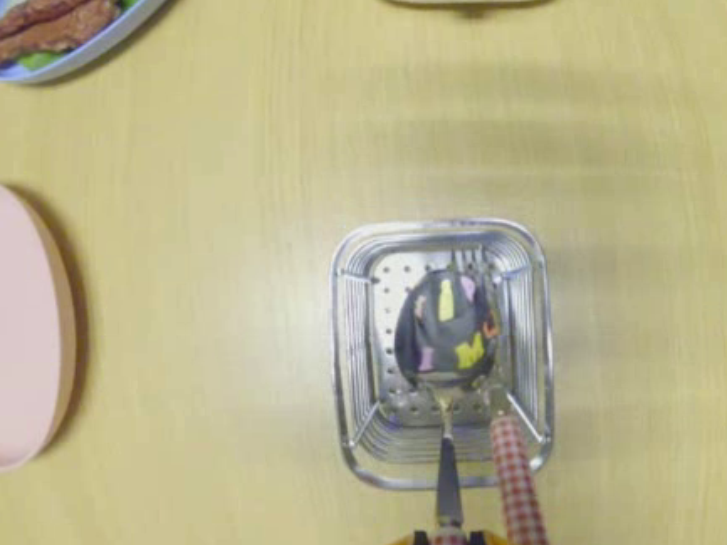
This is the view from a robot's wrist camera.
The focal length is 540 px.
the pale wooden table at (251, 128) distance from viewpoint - 30.8 cm
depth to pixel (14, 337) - 31.0 cm
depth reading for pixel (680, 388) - 26.1 cm
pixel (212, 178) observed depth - 30.8 cm
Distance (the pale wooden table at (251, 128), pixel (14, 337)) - 22.4 cm
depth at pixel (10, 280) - 31.3 cm
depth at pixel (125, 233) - 31.2 cm
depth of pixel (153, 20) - 32.4 cm
